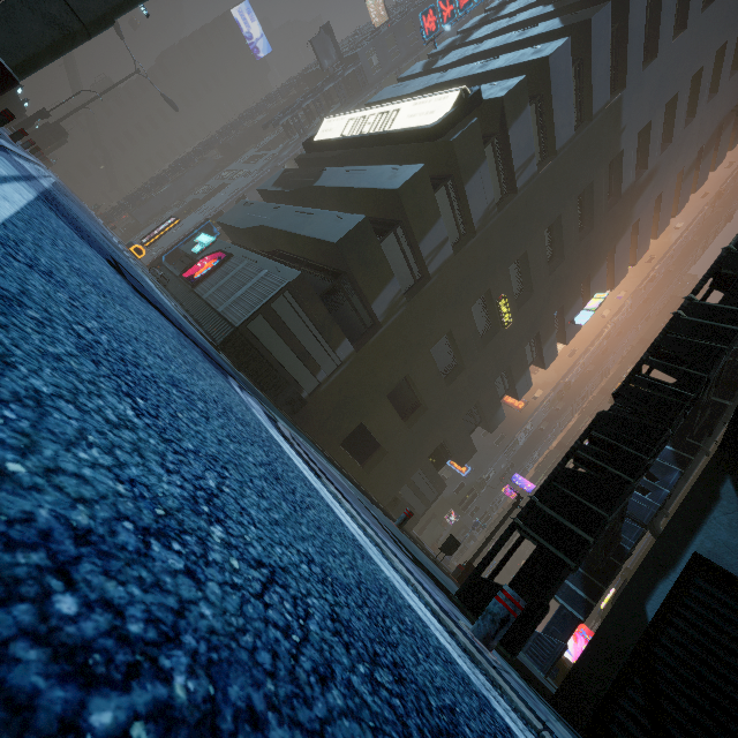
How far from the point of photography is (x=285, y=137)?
45188mm

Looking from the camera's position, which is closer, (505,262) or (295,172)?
(505,262)

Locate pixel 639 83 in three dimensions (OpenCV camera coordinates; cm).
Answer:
(1404, -1482, 1916)

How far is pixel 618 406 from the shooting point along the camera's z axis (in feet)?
20.0

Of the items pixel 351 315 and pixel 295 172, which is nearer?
pixel 351 315

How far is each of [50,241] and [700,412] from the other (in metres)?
11.6

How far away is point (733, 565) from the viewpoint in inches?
171

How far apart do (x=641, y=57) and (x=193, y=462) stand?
89.7ft

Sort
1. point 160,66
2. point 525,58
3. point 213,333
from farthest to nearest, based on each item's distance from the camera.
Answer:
point 160,66 → point 525,58 → point 213,333

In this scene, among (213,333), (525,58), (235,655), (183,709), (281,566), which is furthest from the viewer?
(525,58)

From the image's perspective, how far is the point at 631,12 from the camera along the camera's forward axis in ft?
54.7

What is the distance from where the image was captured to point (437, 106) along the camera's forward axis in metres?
14.6

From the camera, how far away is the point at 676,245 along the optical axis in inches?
1599

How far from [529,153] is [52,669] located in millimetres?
19981

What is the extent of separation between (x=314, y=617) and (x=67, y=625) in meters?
0.76

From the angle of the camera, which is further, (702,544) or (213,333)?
(213,333)

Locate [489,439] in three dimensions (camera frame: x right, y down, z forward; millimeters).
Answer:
(11542, 6793, 35344)

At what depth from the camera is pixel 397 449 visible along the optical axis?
60.7ft

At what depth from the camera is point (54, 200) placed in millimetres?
6555

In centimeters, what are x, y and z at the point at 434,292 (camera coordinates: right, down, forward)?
(280, -329, 1585)

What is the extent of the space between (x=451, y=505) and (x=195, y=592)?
119 feet

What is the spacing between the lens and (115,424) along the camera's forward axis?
3.44ft

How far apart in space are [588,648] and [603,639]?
0.69ft
